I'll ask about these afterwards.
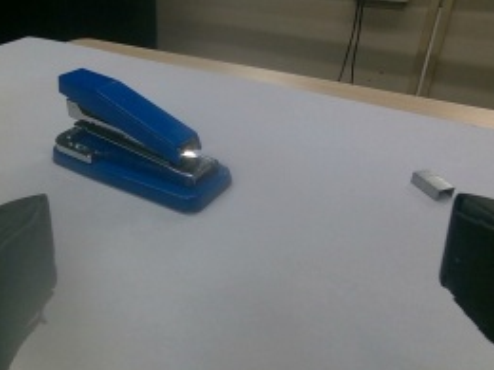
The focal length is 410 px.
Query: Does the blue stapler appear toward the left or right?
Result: left
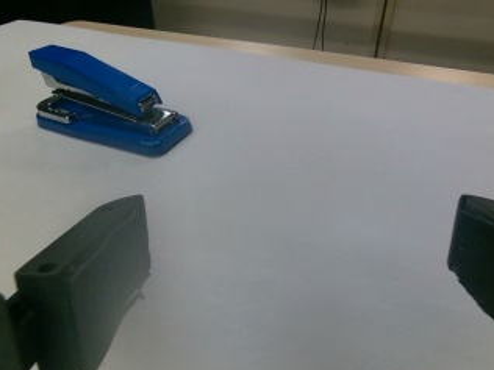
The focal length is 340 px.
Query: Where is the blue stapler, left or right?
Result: left
